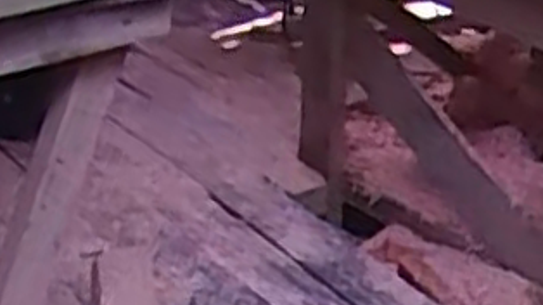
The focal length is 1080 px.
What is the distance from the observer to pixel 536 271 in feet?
6.15

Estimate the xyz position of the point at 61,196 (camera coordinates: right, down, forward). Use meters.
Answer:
(-0.220, 0.046, 1.147)

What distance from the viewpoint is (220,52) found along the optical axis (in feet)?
9.55

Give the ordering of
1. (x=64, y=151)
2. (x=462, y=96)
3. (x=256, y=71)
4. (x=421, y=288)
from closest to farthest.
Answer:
(x=64, y=151) < (x=421, y=288) < (x=462, y=96) < (x=256, y=71)

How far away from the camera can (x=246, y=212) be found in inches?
82.61

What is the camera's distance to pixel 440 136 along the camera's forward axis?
202.1 centimetres

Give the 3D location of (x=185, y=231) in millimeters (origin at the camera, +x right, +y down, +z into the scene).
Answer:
(-162, 149, 2063)

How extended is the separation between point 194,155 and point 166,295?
539 millimetres

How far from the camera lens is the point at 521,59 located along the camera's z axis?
2079 mm

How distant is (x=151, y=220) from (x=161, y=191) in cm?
12.2

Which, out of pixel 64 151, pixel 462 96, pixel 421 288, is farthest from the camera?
pixel 462 96

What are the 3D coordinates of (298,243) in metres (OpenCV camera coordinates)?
(0.051, 0.171, 2.045)

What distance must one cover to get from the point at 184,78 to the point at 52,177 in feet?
5.25

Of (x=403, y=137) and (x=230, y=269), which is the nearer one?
(x=230, y=269)

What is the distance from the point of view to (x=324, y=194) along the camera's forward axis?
7.246 ft

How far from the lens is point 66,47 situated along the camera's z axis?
3.540ft

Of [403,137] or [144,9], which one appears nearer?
[144,9]

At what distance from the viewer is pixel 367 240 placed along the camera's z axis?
6.977ft

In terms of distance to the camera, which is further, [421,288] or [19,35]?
[421,288]

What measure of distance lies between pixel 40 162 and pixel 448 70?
4.728ft

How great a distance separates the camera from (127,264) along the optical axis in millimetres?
1615

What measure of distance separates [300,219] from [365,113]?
288 mm

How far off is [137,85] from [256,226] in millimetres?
710
